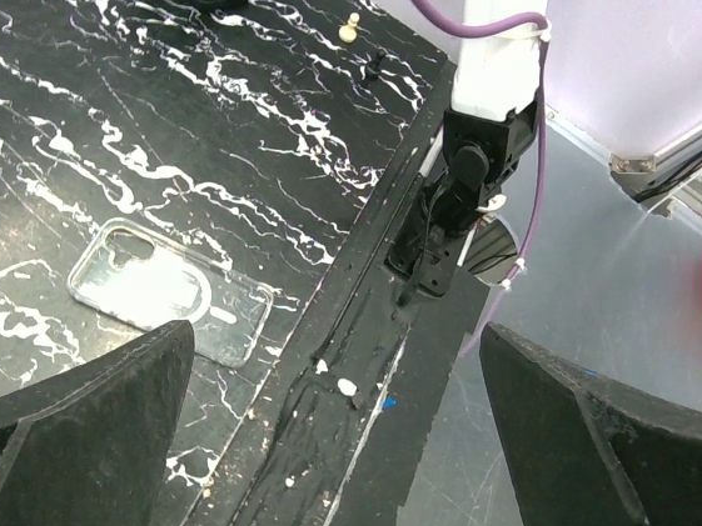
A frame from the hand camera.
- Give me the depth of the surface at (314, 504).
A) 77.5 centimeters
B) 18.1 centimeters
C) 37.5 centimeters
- C)
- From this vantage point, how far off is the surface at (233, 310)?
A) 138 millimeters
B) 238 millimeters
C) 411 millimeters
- C)
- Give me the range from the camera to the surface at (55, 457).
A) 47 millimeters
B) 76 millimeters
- B)
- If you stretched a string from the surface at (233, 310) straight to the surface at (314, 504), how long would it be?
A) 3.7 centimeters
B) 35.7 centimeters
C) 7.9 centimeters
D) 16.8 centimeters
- D)
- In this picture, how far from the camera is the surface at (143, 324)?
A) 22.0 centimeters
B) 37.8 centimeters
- B)
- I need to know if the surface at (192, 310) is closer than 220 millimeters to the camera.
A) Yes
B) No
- B)
